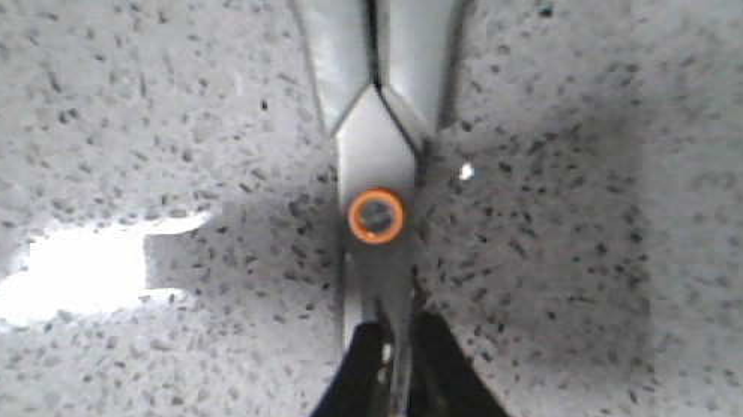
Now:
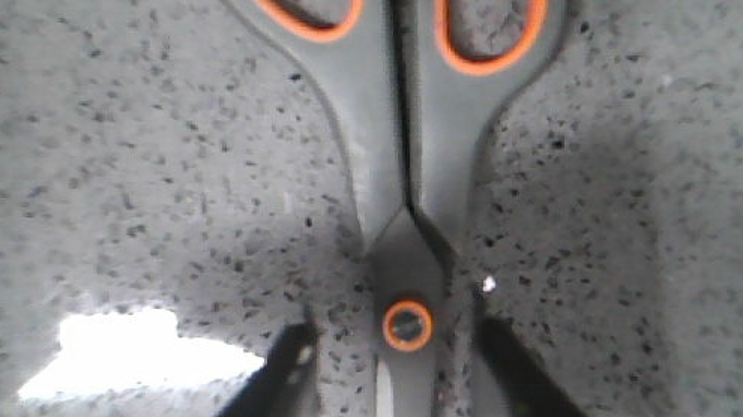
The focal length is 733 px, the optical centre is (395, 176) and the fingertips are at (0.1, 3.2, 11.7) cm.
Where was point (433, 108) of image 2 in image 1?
out of view
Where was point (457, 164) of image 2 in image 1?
[431, 34]
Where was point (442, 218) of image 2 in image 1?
[414, 97]
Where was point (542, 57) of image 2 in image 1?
out of view
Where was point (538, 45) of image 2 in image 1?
out of view
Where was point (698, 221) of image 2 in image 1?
[699, 98]
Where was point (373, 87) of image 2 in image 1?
out of view
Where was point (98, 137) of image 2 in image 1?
[14, 7]
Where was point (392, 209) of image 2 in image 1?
[357, 86]
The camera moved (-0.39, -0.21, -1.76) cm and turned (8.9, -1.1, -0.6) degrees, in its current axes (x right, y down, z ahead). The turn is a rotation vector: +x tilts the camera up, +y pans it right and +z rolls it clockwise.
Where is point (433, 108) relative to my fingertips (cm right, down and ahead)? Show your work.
In image 1: out of view, so can't triangulate
Depth: about 15.6 cm
Right of the camera = (x - centre x) * depth / focal length = (433 - 395) * 15.6 / 733 = 0.8 cm
Down from the camera = (y - centre y) * depth / focal length = (108 - 176) * 15.6 / 733 = -1.4 cm
From the fingertips = (right, down, depth) - fingertips = (0.8, -1.4, 15.6) - (0.1, 3.2, 11.7) = (0.7, -4.6, 3.9) cm
Between the fingers? no
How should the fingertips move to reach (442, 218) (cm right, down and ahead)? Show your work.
In image 1: (414, 97)
Lens distortion: small
Without the rotation = (414, 97) rotated by (-8.9, 1.1, 0.6) degrees = (428, 211)
Disparity in x = 428 - 442 = -14 px
Pixels from centre = 428 - 395 = 33 px
Depth = (focal length * move right - pixels from centre * move ahead) / disparity = (733 * (-0.39) - 33 * (-1.76)) / (-14) = (-285.87 - (-58.08)) / (-14) = -227.79 / (-14) = 16.3 cm
Right of the camera = (x - centre x) * depth / focal length = (442 - 395) * 16.3 / 733 = 1.0 cm
Down from the camera = (y - centre y) * depth / focal length = (218 - 176) * 16.3 / 733 = 0.9 cm
From the fingertips = (right, down, depth) - fingertips = (1.0, 0.9, 16.3) - (0.1, 3.2, 11.7) = (0.9, -2.3, 4.6) cm
Between the fingers? no
